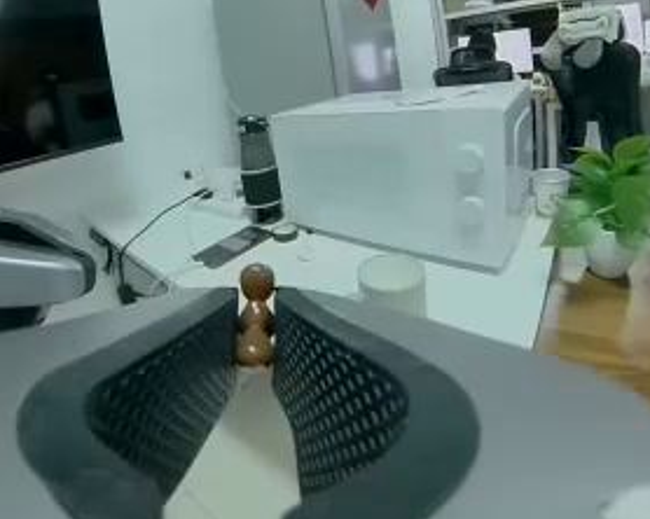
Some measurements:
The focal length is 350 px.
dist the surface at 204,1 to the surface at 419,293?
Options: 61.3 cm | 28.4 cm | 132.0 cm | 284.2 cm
132.0 cm
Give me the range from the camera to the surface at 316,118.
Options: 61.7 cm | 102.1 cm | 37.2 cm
61.7 cm
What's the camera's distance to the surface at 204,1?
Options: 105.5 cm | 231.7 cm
105.5 cm
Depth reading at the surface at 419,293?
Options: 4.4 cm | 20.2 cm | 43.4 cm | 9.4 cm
43.4 cm
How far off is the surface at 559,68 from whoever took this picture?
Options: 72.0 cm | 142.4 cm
142.4 cm
